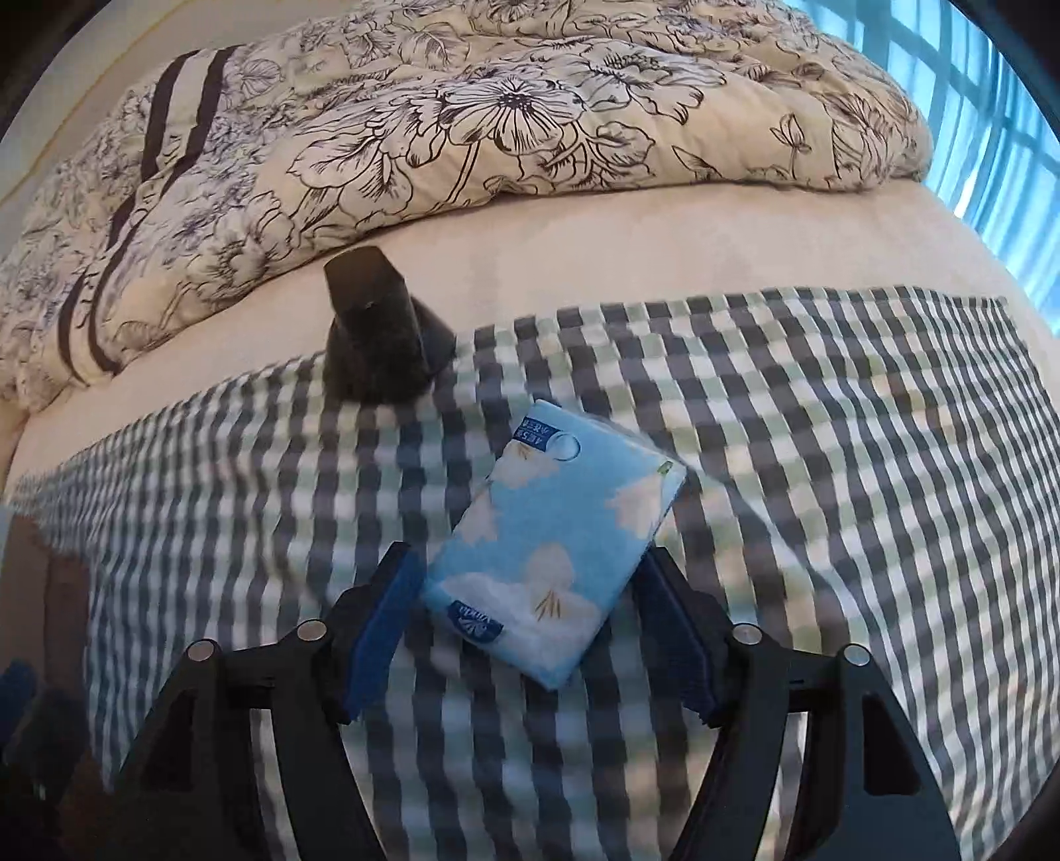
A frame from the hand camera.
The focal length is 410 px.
Not the length, the width: how wide is the tissue pack? Answer: 0.048 metres
